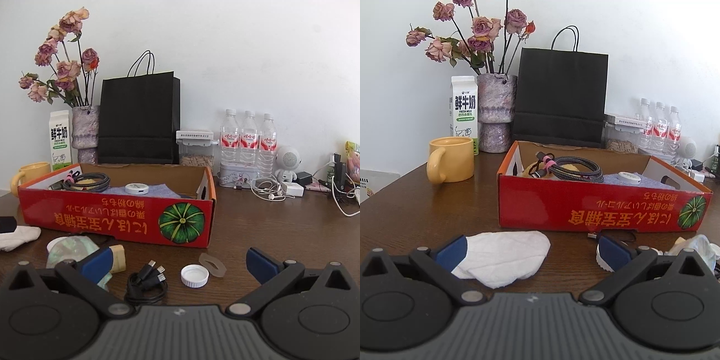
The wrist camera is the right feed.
**What's the range from the camera to the red cardboard box seen at (590, 210) (cm)? Format: JSON**
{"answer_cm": 24.5}

**Give me the depth of the milk carton seen at (463, 113). I need it in cm. Format: JSON**
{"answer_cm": 52.4}

**Need the farther of the surface at (563, 188) and the black paper bag seen at (562, 93) from the camera. Format: JSON**
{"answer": "black paper bag seen at (562, 93)"}

**What's the 3D distance the black paper bag seen at (562, 93) to the crumpled white tissue seen at (504, 256) (cm)? Format: JSON**
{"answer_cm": 48.3}

